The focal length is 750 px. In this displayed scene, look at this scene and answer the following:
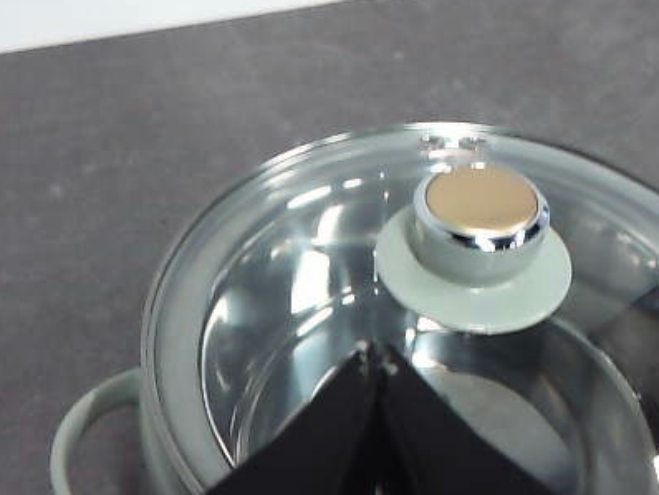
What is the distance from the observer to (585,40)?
28.65 inches

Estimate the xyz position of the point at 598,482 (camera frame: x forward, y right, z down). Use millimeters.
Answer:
(329, 118, 103)

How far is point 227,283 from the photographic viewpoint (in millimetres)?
326

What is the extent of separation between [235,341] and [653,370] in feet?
0.58

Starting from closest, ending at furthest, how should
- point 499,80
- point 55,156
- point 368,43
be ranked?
1. point 55,156
2. point 499,80
3. point 368,43

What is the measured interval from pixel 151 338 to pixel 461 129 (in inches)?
6.97

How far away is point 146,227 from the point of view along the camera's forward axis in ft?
1.75

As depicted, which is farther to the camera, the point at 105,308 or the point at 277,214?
the point at 105,308

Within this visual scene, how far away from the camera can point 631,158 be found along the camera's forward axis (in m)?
0.58

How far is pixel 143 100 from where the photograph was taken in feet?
2.15

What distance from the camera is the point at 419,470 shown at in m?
0.09

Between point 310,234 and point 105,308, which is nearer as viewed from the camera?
point 310,234

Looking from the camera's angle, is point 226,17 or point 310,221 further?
point 226,17

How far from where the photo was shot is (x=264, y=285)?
33.7cm

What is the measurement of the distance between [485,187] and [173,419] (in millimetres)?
133

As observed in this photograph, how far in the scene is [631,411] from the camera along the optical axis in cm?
32.0

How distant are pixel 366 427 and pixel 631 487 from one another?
242 mm

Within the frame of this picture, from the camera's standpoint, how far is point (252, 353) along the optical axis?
31.3 centimetres

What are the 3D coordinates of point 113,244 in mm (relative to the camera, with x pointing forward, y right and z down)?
(521, -146, -3)

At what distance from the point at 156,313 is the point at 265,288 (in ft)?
0.19

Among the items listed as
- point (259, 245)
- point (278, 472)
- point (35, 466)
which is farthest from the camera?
point (35, 466)

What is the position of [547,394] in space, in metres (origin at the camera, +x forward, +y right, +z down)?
(0.355, 0.104, 0.070)
